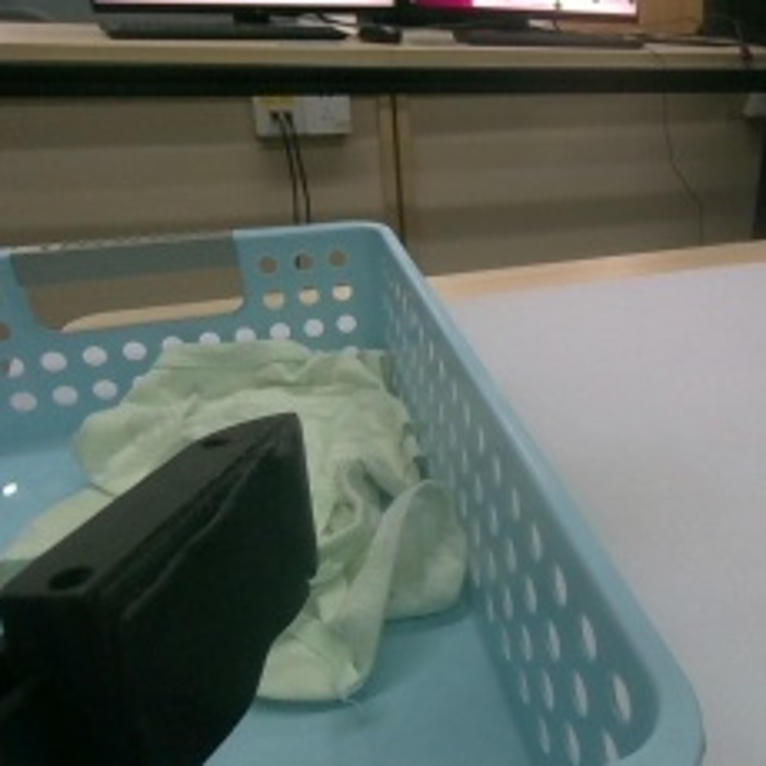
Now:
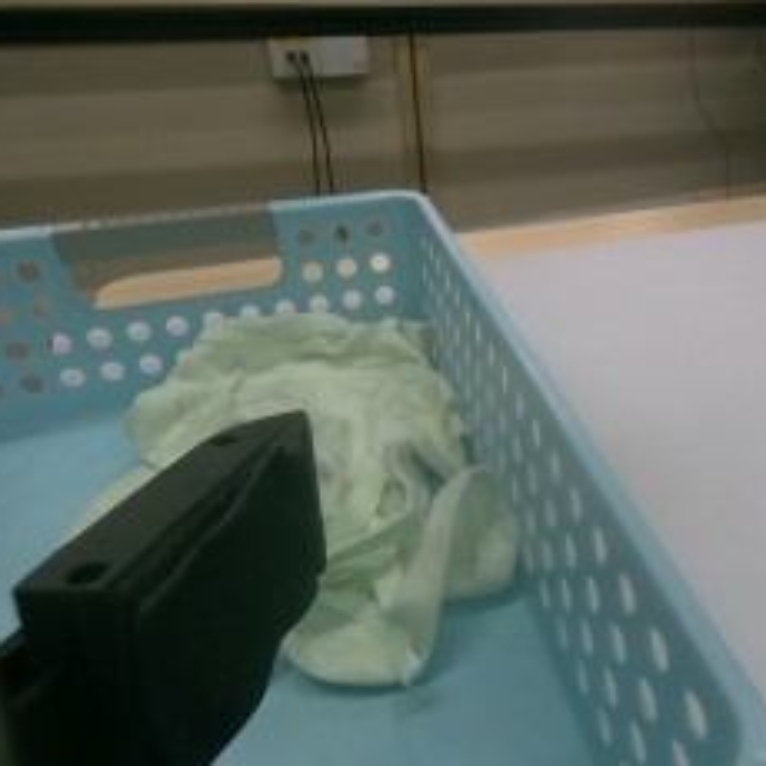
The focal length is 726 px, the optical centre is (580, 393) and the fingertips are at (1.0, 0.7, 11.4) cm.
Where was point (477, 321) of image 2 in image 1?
[433, 345]
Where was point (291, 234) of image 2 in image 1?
[252, 261]
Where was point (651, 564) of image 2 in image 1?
[582, 552]
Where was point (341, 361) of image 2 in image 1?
[300, 388]
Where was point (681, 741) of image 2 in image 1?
[608, 728]
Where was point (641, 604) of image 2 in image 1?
[572, 592]
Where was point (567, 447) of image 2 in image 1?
[510, 451]
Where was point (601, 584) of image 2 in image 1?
[537, 581]
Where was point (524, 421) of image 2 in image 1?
[471, 430]
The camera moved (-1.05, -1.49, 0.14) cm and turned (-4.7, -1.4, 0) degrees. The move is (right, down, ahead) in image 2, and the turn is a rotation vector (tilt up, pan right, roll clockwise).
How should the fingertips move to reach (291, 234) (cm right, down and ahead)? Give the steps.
In image 1: (252, 261)
Lens distortion: small
Without the rotation = (252, 261) rotated by (4.7, 1.4, 0) degrees = (267, 200)
Shift in y = 200 - 234 = -34 px
Pixels from centre = 200 - 393 = -193 px
Depth = (focal length * move down - pixels from centre * move ahead) / shift = (726 * (-1.49) - (-193) * 0.14) / (-34) = (-1081.74 - (-27.02)) / (-34) = -1054.72 / (-34) = 31.0 cm
Right of the camera = (x - centre x) * depth / focal length = (291 - 580) * 31.0 / 726 = -12.3 cm
Down from the camera = (y - centre y) * depth / focal length = (234 - 393) * 31.0 / 726 = -6.8 cm
From the fingertips = (right, down, depth) - fingertips = (-12.3, -6.8, 31.0) - (1.0, 0.7, 11.4) = (-13.3, -7.5, 19.6) cm
Between the fingers? no
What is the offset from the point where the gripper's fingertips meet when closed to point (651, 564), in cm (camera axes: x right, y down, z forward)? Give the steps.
In image 1: (582, 552)
Lens distortion: small
Without the rotation = (582, 552) rotated by (4.7, 1.4, 0) degrees = (600, 491)
Shift in y = 491 - 564 = -73 px
Pixels from centre = 491 - 393 = 98 px
Depth = (focal length * move down - pixels from centre * move ahead) / shift = (726 * (-1.49) - 98 * 0.14) / (-73) = (-1081.74 - 13.72) / (-73) = -1095.46 / (-73) = 15.0 cm
Right of the camera = (x - centre x) * depth / focal length = (651 - 580) * 15.0 / 726 = 1.5 cm
Down from the camera = (y - centre y) * depth / focal length = (564 - 393) * 15.0 / 726 = 3.5 cm
From the fingertips = (right, down, depth) - fingertips = (1.5, 3.5, 15.0) - (1.0, 0.7, 11.4) = (0.5, 2.8, 3.6) cm
Between the fingers? no
